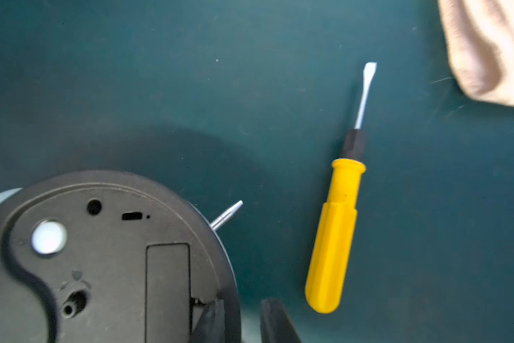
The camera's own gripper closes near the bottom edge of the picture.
Prompt: How far must the fingertips go to be at the cover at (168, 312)? Measure in inches. No need to be exact. Return JSON.
Response: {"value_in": 1}

